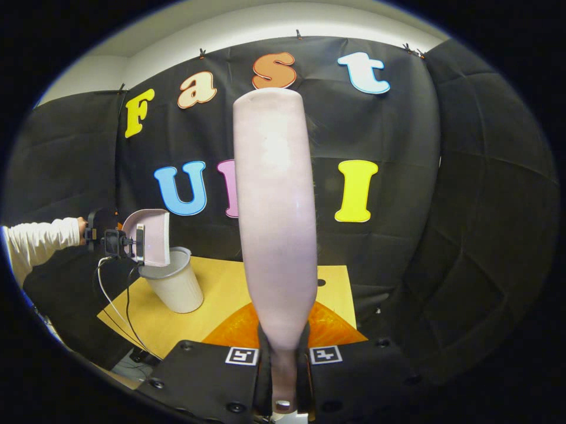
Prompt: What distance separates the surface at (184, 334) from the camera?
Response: Roughly 47 centimetres.

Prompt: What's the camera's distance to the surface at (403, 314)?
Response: Roughly 70 centimetres.

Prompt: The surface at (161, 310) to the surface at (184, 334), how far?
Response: Roughly 19 centimetres.

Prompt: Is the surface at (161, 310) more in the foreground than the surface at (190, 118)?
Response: Yes.

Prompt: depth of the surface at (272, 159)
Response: Roughly 8 centimetres.

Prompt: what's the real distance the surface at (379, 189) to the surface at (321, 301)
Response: Roughly 57 centimetres.

